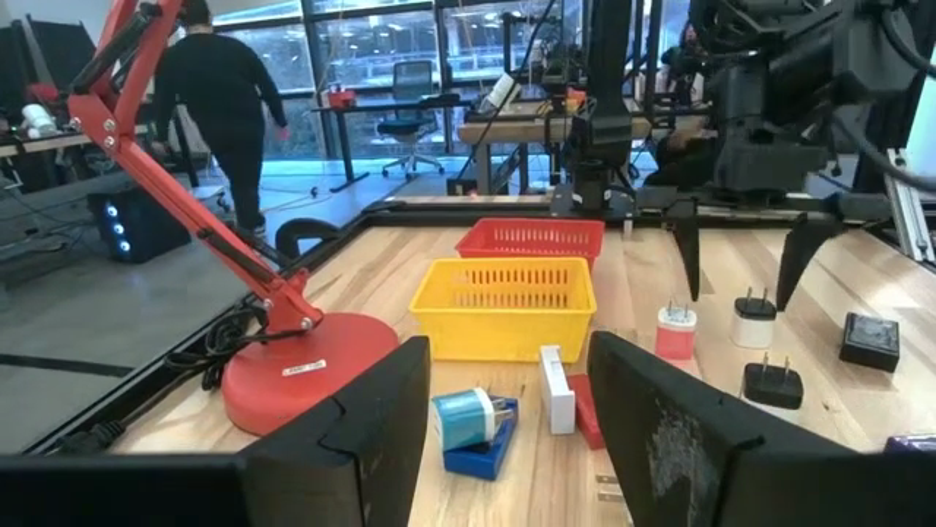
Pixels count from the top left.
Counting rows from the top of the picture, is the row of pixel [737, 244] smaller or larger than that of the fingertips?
Smaller

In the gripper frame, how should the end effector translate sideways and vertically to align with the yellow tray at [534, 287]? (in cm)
5.1 centimeters right, 12.4 centimeters down

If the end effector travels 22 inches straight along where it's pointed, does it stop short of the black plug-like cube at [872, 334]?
Nope

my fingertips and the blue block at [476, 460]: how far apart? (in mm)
Around 209 millimeters

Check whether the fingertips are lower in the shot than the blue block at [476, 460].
Nope

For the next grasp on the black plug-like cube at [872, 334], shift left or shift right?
Right

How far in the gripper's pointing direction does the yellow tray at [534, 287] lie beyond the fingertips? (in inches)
Around 13.4 inches

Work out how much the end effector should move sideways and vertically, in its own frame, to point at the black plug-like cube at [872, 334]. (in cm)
31.4 centimeters right, 12.5 centimeters down

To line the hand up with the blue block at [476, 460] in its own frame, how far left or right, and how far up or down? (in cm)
0.8 centimeters left, 15.7 centimeters down

